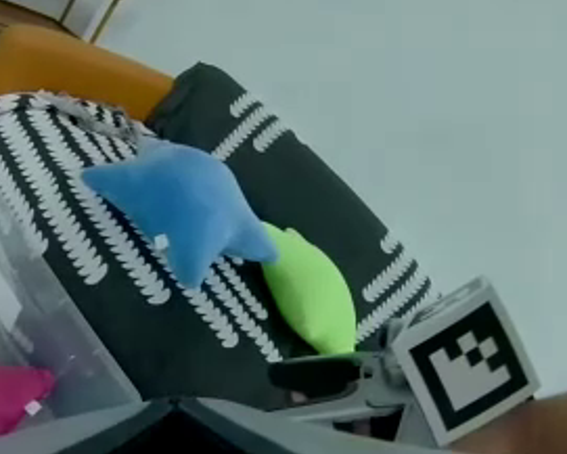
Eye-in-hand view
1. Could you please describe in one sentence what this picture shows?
A camera on a gripper looks down at plush, pillow-like items resting on dark fabric with white patterned stripes, with a clear container at the left and a black-and-white square marker at the lower right.
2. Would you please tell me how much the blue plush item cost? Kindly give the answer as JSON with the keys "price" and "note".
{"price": null, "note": "The price can't be told from the photo."}
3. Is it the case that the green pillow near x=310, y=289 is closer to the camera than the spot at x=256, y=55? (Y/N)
Y.
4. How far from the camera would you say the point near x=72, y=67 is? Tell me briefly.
It's about 530 millimetres away.
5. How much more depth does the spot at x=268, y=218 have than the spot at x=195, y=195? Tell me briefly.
460 millimetres behind.
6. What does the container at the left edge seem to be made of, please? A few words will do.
Clear plastic, it seems
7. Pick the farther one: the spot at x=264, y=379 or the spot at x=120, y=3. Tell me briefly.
The more distant is the spot at x=120, y=3.
